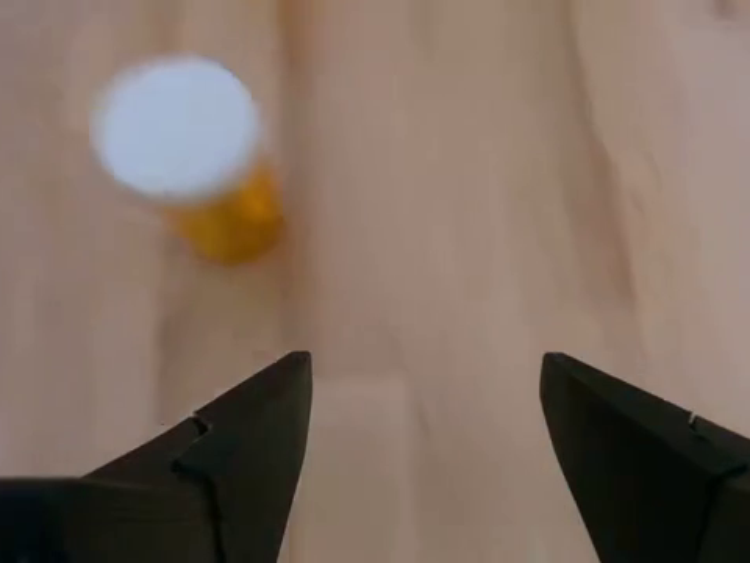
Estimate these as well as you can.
**Would the white cap make it through a 0.02 m-wide passage?**
no

**How far is the white cap from me, looking through this camera? Answer in metres. Use a full sentence.**
The camera depth at the white cap is 0.136 m.

